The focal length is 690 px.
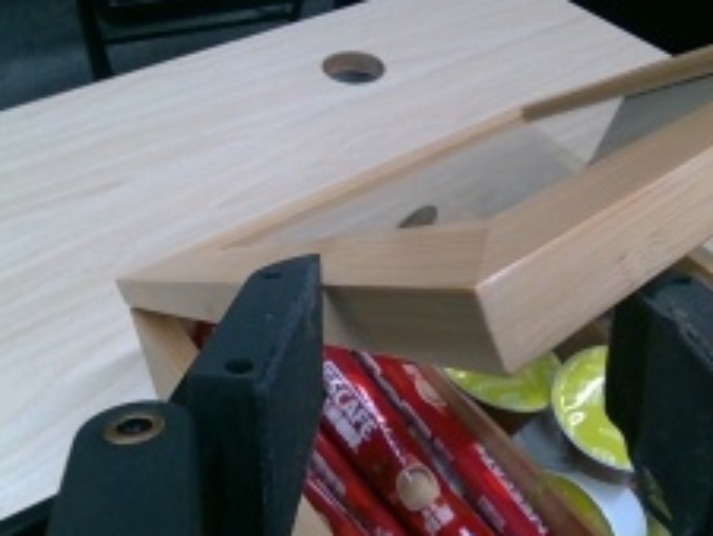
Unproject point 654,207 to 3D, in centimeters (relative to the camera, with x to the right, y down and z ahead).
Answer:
(4.3, -0.9, 9.6)

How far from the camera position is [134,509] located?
0.194 ft

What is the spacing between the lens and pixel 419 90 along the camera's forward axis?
530 millimetres

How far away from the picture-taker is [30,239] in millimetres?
405

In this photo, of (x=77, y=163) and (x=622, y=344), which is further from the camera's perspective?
(x=77, y=163)

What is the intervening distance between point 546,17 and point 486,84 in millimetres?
138

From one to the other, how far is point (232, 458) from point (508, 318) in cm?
3.7

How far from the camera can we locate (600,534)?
0.215 meters

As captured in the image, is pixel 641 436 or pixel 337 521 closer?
pixel 641 436

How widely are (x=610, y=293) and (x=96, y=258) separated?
1.154 feet

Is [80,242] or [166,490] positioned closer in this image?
[166,490]

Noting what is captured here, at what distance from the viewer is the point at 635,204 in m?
0.095

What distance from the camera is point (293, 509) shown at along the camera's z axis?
0.277 feet

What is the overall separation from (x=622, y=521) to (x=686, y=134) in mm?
160

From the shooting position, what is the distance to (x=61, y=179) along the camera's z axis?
0.443 m

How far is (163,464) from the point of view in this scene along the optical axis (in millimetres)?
65

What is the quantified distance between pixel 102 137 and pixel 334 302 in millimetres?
401

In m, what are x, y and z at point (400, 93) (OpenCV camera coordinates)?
(0.035, -0.133, 0.527)

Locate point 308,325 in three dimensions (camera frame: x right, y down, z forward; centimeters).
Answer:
(-0.6, 0.8, 9.4)

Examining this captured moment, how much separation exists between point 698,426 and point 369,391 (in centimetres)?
17.5

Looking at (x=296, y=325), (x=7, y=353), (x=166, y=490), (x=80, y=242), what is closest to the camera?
(x=166, y=490)

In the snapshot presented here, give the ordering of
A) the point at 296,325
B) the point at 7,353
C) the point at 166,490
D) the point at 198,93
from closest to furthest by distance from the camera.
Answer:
the point at 166,490
the point at 296,325
the point at 7,353
the point at 198,93

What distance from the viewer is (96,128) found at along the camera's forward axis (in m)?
0.481
